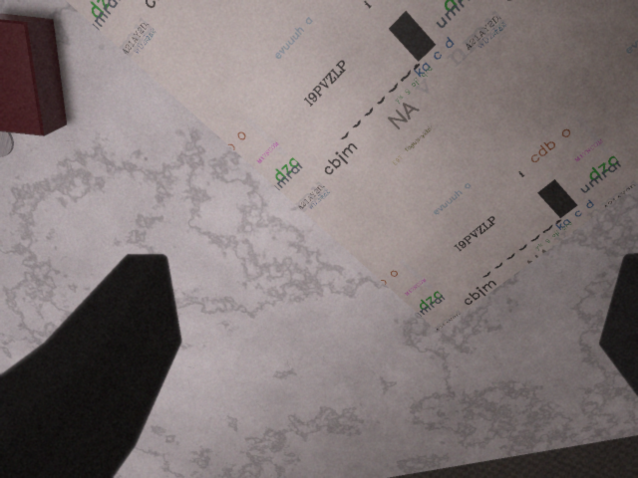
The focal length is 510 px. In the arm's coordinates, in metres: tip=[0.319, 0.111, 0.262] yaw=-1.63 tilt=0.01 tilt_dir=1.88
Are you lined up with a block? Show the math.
Block: pixel (30, 77)
Going straight down, the gripper lands at: (359, 97)
Offset right in the picture: about -0.166 m
Offset up in the picture: about 0.017 m
Picture right, in the arm's axes = (cos(yaw), sin(yaw)) = (cos(-1.63), sin(-1.63)) = (-0.059, -0.998)
Picture up, in the arm's axes = (-sin(yaw), cos(yaw)) = (0.998, -0.059)
Move = offset right * picture right + offset up * picture up = -0.166 * (-0.059, -0.998) + 0.017 * (0.998, -0.059) = (0.027, 0.165) m
Goal = tip + move = (0.319, 0.111) + (0.027, 0.165) = (0.346, 0.276) m
Distance to move = sqrt(0.027^2 + 0.165^2) = 0.167 m
Lined up (within 0.02 m)? 0.167 >= 0.02, so no
